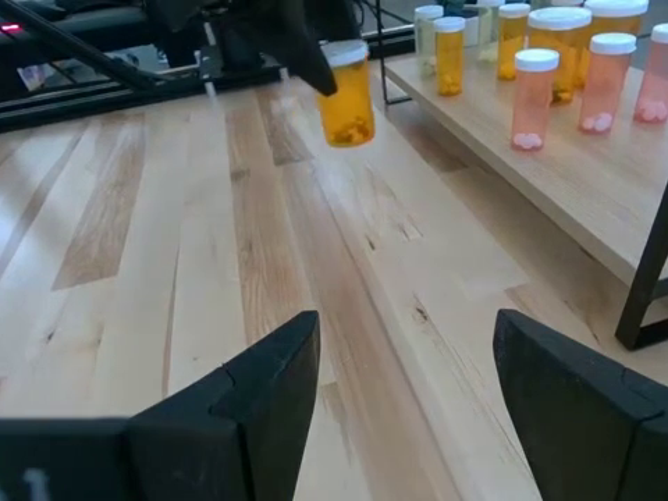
hey which is further back, point [624, 395] or the orange medicine bottle at [347, 102] the orange medicine bottle at [347, 102]
i need the depth for point [646, 235]
A rough figure will do. 219 millimeters
i need the depth for point [434, 28]
A rough figure will do. 379 millimeters
Depth of point [253, 377] from the viewer? A rough figure will do. 72 millimeters
whether point [599, 436] is farther from the viewer than point [287, 46]
Reply YES or NO. NO
How far is the orange medicine bottle at [347, 102] from point [253, 377]? A rough figure will do. 299 millimeters
Estimate depth: point [390, 383]. A rough figure will do. 229 millimeters
